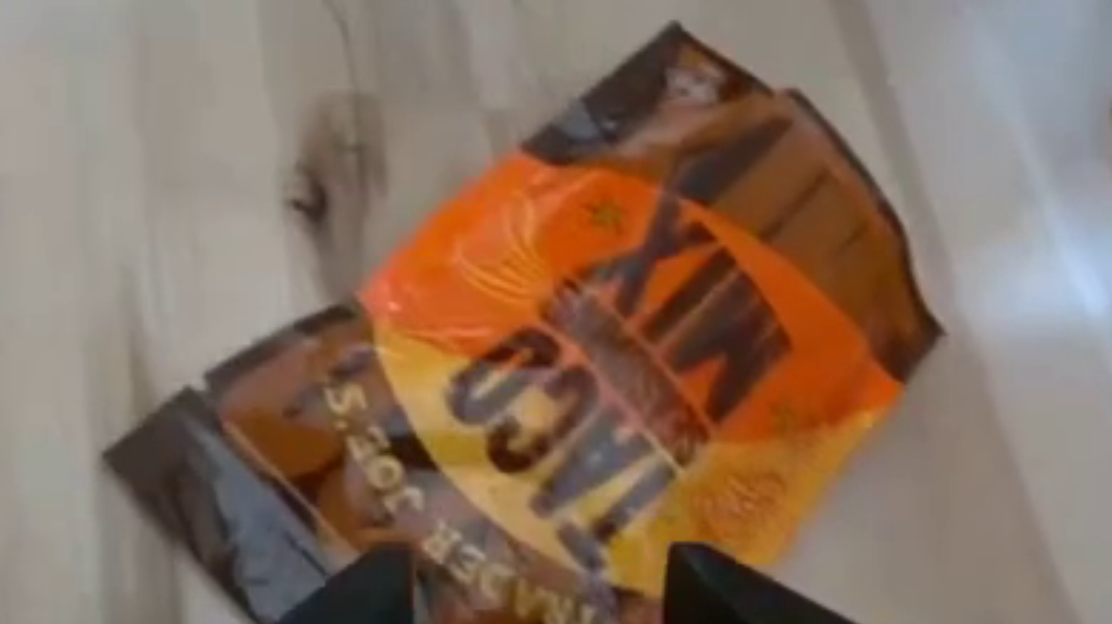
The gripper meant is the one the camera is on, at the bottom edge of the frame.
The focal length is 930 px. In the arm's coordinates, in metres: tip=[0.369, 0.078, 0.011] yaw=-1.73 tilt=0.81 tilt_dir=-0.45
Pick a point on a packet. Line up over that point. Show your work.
Packet: pixel (546, 394)
Going straight down, the gripper lands at: (503, 618)
Gap right in the picture ~ 0.004 m
Gap up in the picture ~ 0.030 m
Picture right, in the arm's axes = (cos(yaw), sin(yaw)) = (cos(-1.73), sin(-1.73)) = (-0.159, -0.987)
Picture up, in the arm's axes = (-sin(yaw), cos(yaw)) = (0.987, -0.159)
Move = gap right * picture right + gap up * picture up = 0.004 * (-0.159, -0.987) + 0.030 * (0.987, -0.159) = (0.029, -0.009) m
Target = tip + move = (0.369, 0.078) + (0.029, -0.009) = (0.398, 0.069) m
Distance to move = sqrt(0.029**2 + (-0.009)**2) = 0.030 m
Lined up before the move (within 0.02 m)? 0.030 >= 0.02, so no
